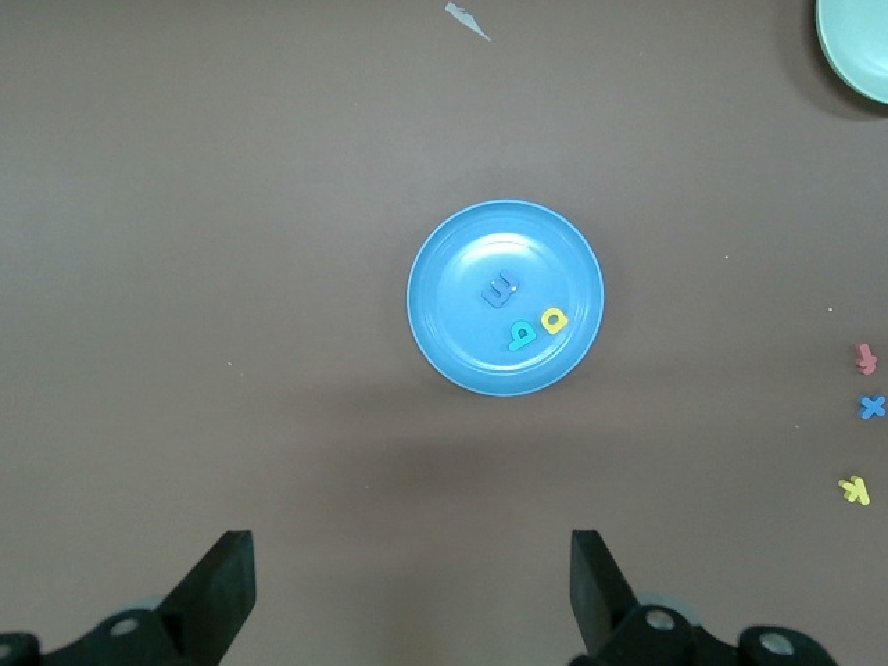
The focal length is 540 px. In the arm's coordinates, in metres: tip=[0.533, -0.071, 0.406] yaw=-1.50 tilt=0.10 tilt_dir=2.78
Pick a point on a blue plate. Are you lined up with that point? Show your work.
Blue plate: at (504, 285)
Where the gripper would land: (454, 330)
Error right in the image ≈ 0.052 m
Error up in the image ≈ 0.046 m
Image right, in the arm's axes = (cos(yaw), sin(yaw)) = (cos(-1.50), sin(-1.50)) = (0.071, -0.997)
Image up, in the arm's axes = (-sin(yaw), cos(yaw)) = (0.997, 0.071)
Move = error right * image right + error up * image up = 0.052 * (0.071, -0.997) + 0.046 * (0.997, 0.071) = (0.050, -0.049) m
New position = tip + move = (0.533, -0.071) + (0.050, -0.049) = (0.583, -0.120) m
Distance to move = sqrt(0.050^2 + (-0.049)^2) = 0.070 m
Lined up (within 0.02 m)? 0.070 >= 0.02, so no
